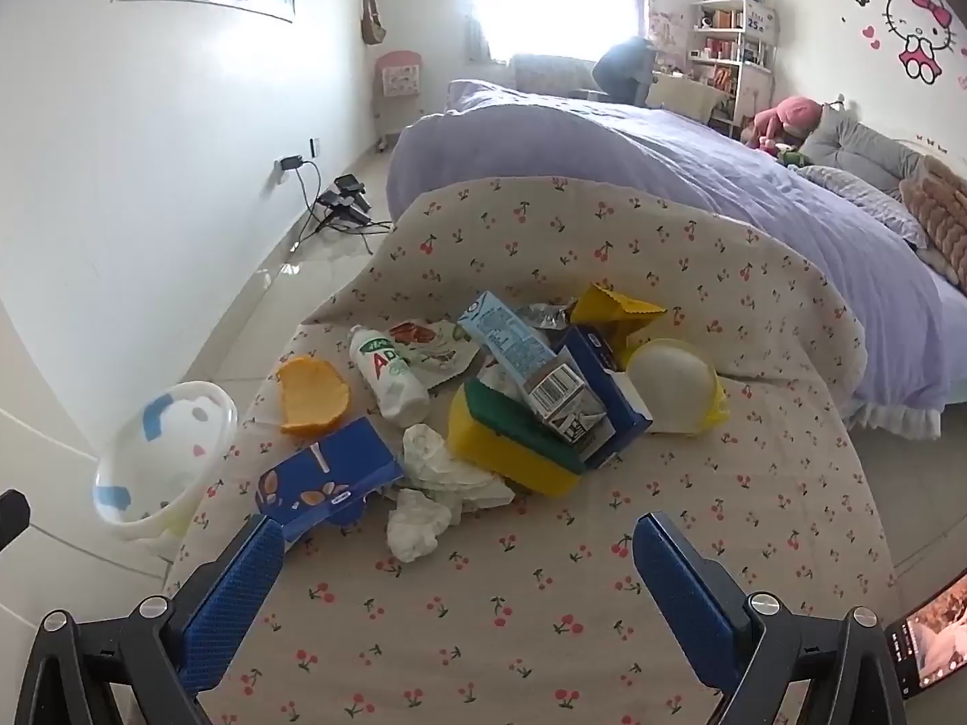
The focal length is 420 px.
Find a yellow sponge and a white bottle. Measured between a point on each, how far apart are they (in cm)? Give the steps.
Yellow sponge: pixel (493, 433), depth ≈ 23.8 cm
White bottle: pixel (403, 396), depth ≈ 30.9 cm
Offset in the image plane ≈ 6.5 cm
Depth offset = 30.9 − 23.8 = 7.1 cm
Total distance = √(offset in the image plane² + depth offset²) = √(6.5² + 7.1²) = 9.6 cm
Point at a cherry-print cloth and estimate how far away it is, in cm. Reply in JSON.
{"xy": [516, 663], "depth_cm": 20.4}
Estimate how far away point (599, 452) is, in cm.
28.4
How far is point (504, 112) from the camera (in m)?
0.334
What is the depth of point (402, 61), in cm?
226.2
